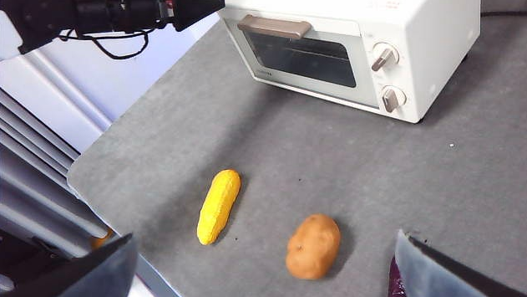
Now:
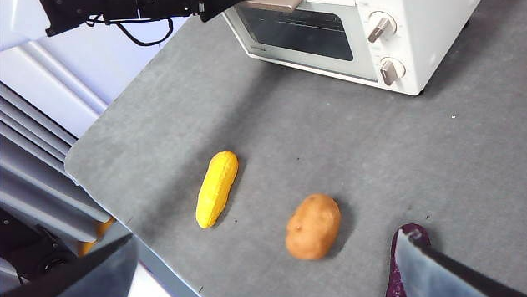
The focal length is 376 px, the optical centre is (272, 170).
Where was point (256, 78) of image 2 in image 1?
[261, 100]
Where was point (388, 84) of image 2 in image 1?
[389, 111]
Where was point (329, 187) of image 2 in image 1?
[329, 209]
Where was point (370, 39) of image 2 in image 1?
[373, 68]
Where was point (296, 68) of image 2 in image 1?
[301, 92]
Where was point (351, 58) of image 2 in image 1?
[354, 85]
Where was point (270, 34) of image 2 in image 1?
[276, 59]
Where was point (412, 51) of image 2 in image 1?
[414, 81]
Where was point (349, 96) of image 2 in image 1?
[351, 121]
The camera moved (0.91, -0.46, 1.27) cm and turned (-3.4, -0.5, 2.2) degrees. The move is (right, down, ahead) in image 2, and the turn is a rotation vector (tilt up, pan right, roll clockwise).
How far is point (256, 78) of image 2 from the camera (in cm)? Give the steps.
Same point in image 1: (261, 100)
Lens distortion: small
Without the rotation = (261, 100) rotated by (3.4, 0.5, -2.2) degrees = (261, 77)
Shift in x = 261 - 256 = 5 px, too small to triangulate
Estimated depth ≈ 74.7 cm
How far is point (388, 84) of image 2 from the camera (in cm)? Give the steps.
Same point in image 1: (389, 111)
Lens distortion: small
Without the rotation = (389, 111) rotated by (3.4, 0.5, -2.2) degrees = (391, 83)
Shift in x = 391 - 388 = 3 px, too small to triangulate
Estimated depth ≈ 52.8 cm
